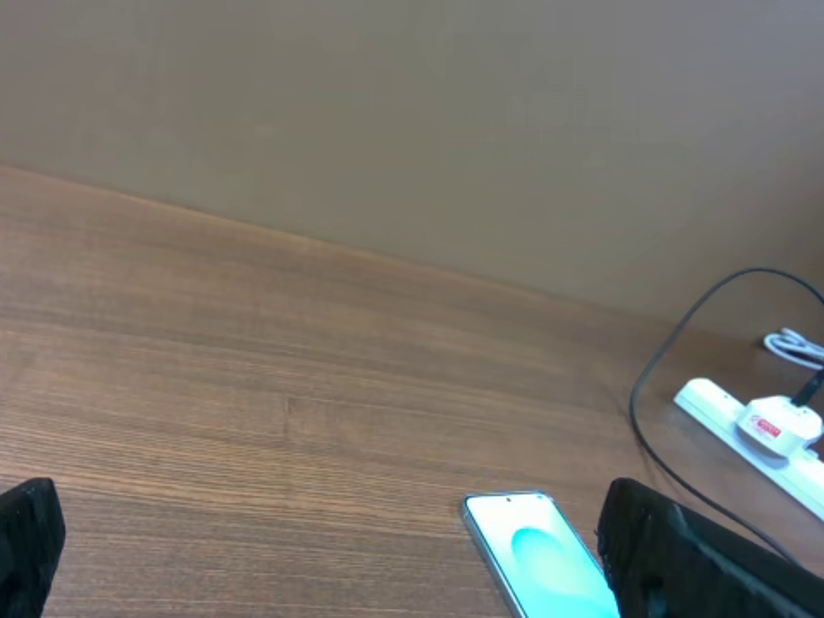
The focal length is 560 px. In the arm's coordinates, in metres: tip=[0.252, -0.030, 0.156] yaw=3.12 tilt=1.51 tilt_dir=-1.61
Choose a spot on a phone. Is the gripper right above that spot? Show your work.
Phone: at (545, 567)
Spot straight below the gripper: below the picture
Gap right in the picture ≈ 0.176 m
Gap up in the picture ≈ 0.135 m
Picture right, in the arm's axes = (cos(yaw), sin(yaw)) = (cos(3.12), sin(3.12)) = (-1.000, 0.022)
Picture up, in the arm's axes = (-sin(yaw), cos(yaw)) = (-0.022, -1.000)
Move = gap right × picture right + gap up × picture up = 0.176 × (-1.000, 0.022) + 0.135 × (-0.022, -1.000) = (-0.179, -0.131) m
Target = tip + move = (0.252, -0.030) + (-0.179, -0.131) = (0.073, -0.161) m
Distance to move = √((-0.179)² + (-0.131)²) = 0.222 m
Lined up (within 0.02 m)? 0.222 ≥ 0.02, so no
